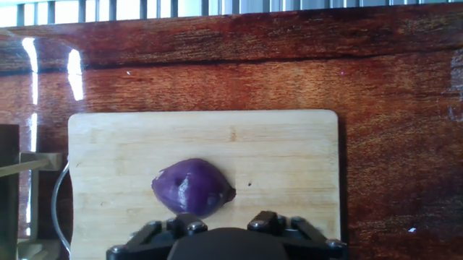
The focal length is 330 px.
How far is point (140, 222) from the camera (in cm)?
40.4
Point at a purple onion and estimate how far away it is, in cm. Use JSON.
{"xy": [192, 188], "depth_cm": 37.5}
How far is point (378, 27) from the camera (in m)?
0.425
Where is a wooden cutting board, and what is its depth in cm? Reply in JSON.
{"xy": [270, 147], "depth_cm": 40.6}
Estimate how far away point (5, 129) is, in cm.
38.0
